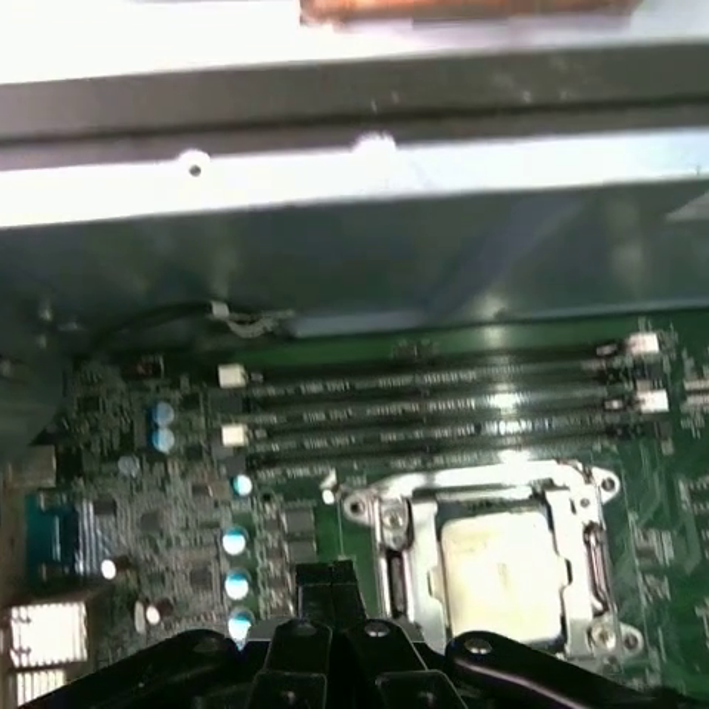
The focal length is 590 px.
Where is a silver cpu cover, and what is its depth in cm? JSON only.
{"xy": [488, 547], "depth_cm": 20.4}
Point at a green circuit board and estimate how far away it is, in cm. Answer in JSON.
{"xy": [142, 442], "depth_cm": 21.5}
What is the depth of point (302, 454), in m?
0.215
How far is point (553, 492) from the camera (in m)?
0.208
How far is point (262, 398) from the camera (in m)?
0.215
